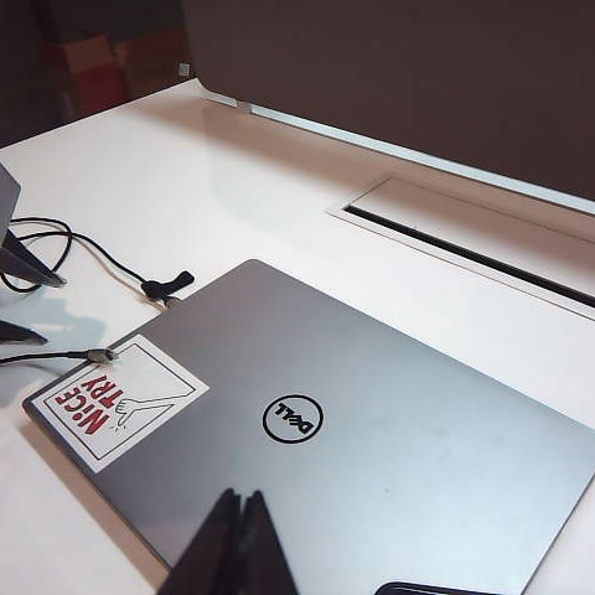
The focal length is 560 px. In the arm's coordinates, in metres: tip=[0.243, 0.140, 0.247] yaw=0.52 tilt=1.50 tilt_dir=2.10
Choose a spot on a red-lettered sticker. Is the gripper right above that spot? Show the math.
Red-lettered sticker: pixel (119, 397)
Where the gripper would land: below the picture
Gap right in the picture: about -0.128 m
Gap up in the picture: about 0.222 m
Picture right, in the arm's axes = (cos(yaw), sin(yaw)) = (cos(0.52), sin(0.52)) = (0.868, 0.497)
Picture up, in the arm's axes = (-sin(yaw), cos(yaw)) = (-0.497, 0.868)
Move = gap right * picture right + gap up * picture up = -0.128 * (0.868, 0.497) + 0.222 * (-0.497, 0.868) = (-0.221, 0.129) m
Goal = tip + move = (0.243, 0.140) + (-0.221, 0.129) = (0.022, 0.269) m
Length of the move = sqrt((-0.221)^2 + 0.129^2) = 0.256 m
Lined up (within 0.02 m)? 0.256 >= 0.02, so no
